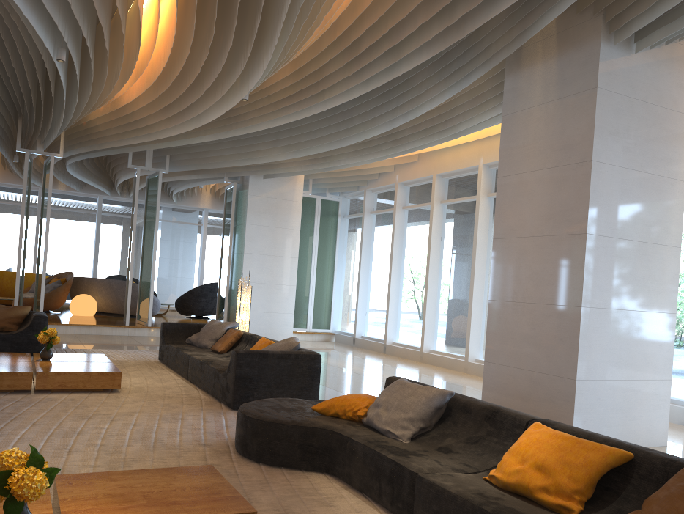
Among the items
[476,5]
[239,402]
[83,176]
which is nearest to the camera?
[476,5]

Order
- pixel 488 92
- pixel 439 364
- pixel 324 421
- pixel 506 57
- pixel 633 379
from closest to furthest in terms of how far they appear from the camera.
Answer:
pixel 324 421, pixel 633 379, pixel 506 57, pixel 488 92, pixel 439 364

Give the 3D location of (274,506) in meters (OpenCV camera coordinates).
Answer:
(-0.38, 1.39, 3.59)

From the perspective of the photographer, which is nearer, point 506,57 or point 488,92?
point 506,57

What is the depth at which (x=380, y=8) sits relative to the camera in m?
6.23

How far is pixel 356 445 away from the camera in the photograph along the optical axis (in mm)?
3976

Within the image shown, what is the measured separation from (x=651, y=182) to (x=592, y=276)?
43.8 inches

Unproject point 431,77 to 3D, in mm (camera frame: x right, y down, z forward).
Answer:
(1044, -2077, 7602)

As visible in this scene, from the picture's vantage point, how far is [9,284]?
1622 cm

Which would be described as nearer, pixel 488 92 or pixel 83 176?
pixel 488 92

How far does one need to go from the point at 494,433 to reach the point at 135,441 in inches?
106

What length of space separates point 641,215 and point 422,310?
22.7 ft

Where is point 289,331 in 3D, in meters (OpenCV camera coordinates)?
(-1.16, 1.67, 14.50)

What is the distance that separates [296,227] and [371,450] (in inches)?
433

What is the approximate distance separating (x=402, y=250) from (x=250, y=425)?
29.9 feet

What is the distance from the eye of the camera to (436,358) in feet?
37.7

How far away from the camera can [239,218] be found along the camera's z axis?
1455cm

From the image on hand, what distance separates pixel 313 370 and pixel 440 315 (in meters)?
5.73

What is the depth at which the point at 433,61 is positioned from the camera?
7.44m

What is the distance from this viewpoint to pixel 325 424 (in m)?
4.36

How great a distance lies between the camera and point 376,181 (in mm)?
14153

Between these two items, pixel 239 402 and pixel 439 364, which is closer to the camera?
pixel 239 402

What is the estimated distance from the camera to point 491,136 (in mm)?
10679
